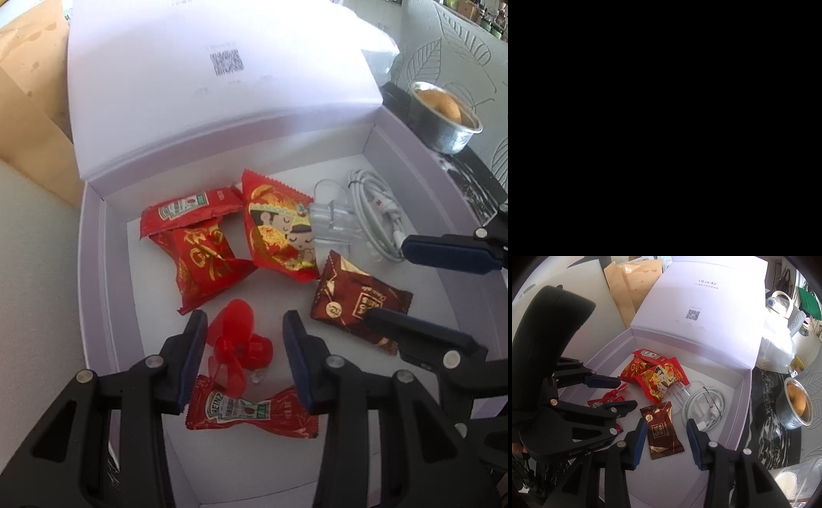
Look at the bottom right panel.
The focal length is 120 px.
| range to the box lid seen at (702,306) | 15 cm |
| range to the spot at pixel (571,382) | 11 cm |
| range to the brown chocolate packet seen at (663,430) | 14 cm |
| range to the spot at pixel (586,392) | 17 cm |
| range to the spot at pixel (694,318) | 16 cm |
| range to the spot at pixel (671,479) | 12 cm |
